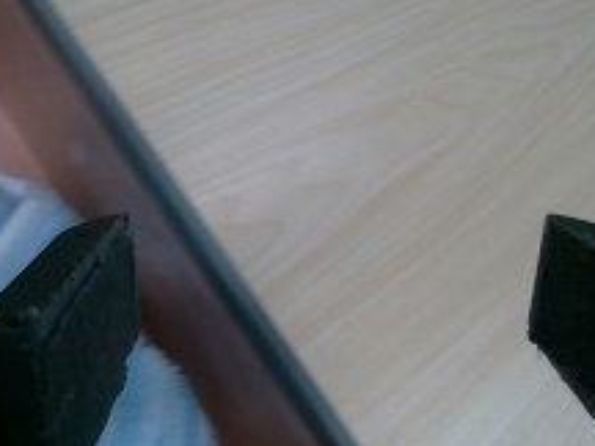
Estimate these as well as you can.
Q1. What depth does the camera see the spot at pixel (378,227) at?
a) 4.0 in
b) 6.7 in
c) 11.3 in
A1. c

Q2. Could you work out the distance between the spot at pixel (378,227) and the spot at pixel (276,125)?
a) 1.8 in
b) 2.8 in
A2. b

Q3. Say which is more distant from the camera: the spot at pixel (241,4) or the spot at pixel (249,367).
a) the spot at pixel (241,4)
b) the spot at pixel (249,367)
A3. a

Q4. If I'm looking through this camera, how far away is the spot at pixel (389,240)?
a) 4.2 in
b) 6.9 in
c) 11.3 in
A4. c

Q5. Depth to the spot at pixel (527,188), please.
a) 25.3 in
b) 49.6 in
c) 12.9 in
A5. c

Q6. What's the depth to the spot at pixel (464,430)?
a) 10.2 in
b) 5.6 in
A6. a

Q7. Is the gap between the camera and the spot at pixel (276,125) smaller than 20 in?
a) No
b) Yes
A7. b

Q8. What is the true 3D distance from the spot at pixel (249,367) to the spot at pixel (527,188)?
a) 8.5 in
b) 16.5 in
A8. a

